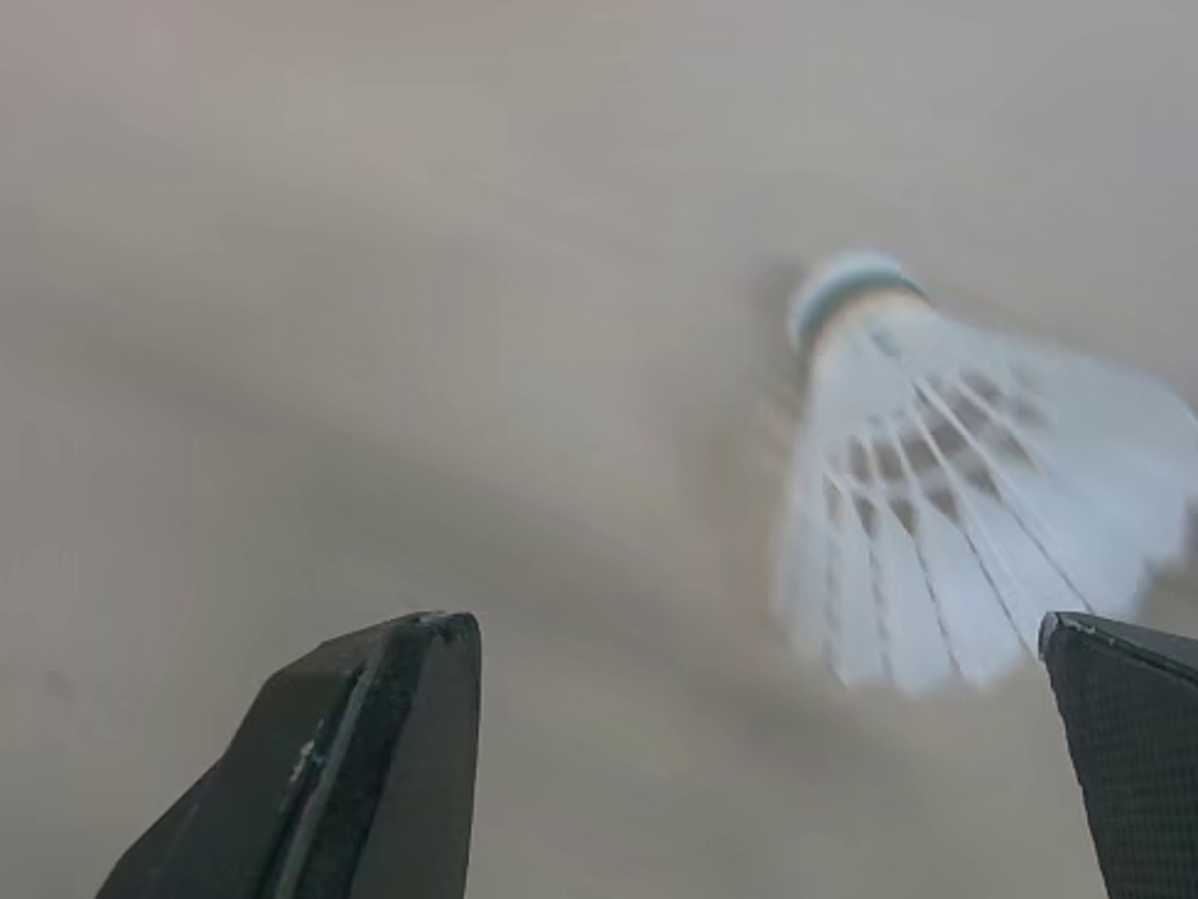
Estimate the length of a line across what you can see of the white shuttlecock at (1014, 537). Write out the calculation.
Real size ≈ 6.4 cm
Edges: (798, 439), (1139, 595)
Size in pixels = √((1139 - 798)² + (595 - 439)²) = 375 px
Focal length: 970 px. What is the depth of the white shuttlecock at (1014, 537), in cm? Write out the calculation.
Depth = focal length · real size / size in pixels = 970 · 6.4 / 375 = 16.6 cm
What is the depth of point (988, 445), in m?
0.16
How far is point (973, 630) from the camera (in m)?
0.15
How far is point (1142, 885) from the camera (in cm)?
8.0
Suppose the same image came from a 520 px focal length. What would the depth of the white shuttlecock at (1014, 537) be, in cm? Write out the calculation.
Depth = focal length · real size / size in pixels = 520 · 6.4 / 375 = 8.9 cm
